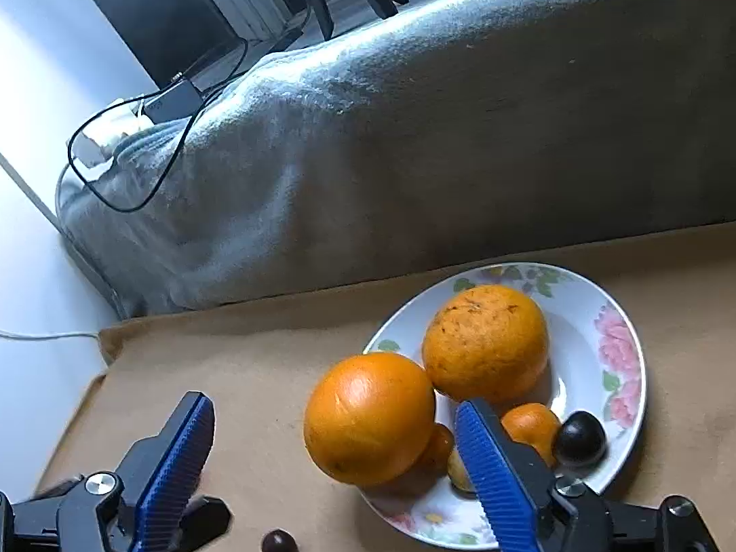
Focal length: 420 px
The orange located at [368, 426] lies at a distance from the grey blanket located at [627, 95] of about 22.0 centimetres.
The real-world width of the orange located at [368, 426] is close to 6.2 centimetres.
